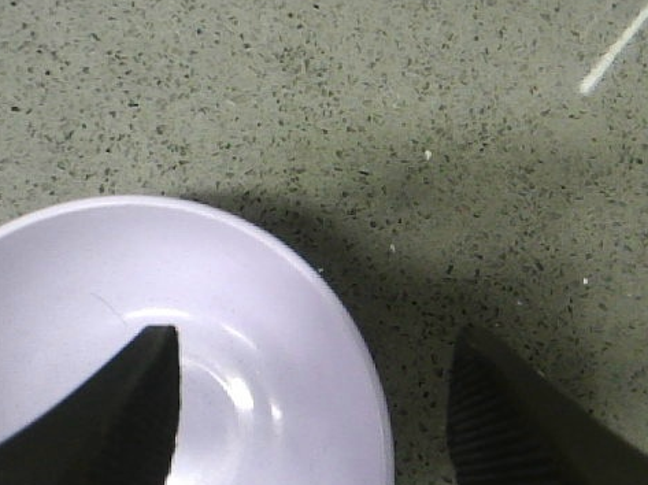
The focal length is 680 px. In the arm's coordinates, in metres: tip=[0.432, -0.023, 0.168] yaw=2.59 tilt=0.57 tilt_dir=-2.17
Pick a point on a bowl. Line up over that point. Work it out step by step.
Bowl: at (282, 469)
Spot straight below the gripper: (305, 366)
Gap right in the picture ≈ -0.006 m
Gap up in the picture ≈ -0.029 m
Picture right, in the arm's axes = (cos(yaw), sin(yaw)) = (cos(2.59), sin(2.59)) = (-0.852, 0.524)
Picture up, in the arm's axes = (-sin(yaw), cos(yaw)) = (-0.524, -0.852)
Move = gap right × picture right + gap up × picture up = -0.006 × (-0.852, 0.524) + (-0.029) × (-0.524, -0.852) = (0.020, 0.022) m
New position = tip + move = (0.432, -0.023) + (0.020, 0.022) = (0.452, -0.001) m
Distance to move = √(0.020² + 0.022²) = 0.030 m
Lined up already (within 0.02 m)? 0.030 ≥ 0.02, so no
